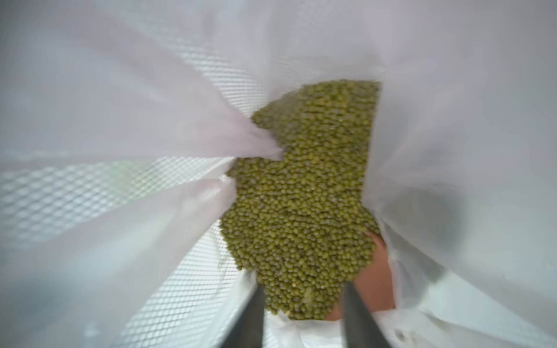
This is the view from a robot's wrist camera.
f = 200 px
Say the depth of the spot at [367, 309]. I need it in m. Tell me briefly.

In camera coordinates, the spot at [367, 309] has a depth of 0.074 metres.

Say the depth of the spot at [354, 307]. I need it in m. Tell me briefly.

In camera coordinates, the spot at [354, 307] has a depth of 0.074 metres.

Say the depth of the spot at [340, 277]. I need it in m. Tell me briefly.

In camera coordinates, the spot at [340, 277] has a depth of 0.182 metres.

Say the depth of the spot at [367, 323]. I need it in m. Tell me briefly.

In camera coordinates, the spot at [367, 323] has a depth of 0.066 metres.

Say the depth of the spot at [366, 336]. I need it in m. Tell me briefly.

In camera coordinates, the spot at [366, 336] has a depth of 0.061 metres.

